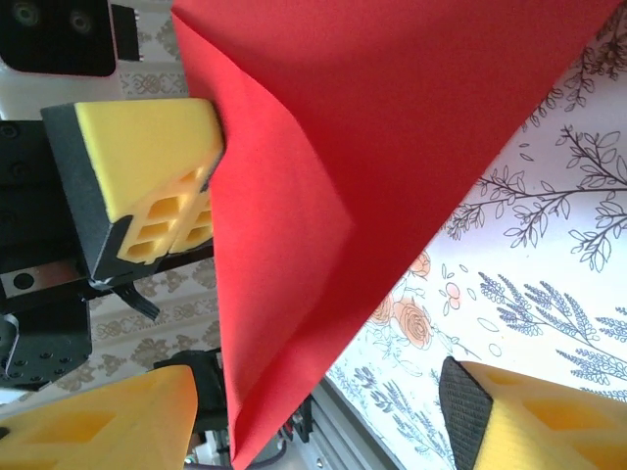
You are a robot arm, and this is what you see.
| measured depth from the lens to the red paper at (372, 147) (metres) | 0.078 |
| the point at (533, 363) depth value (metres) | 0.153 |
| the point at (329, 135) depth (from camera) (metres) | 0.081 |
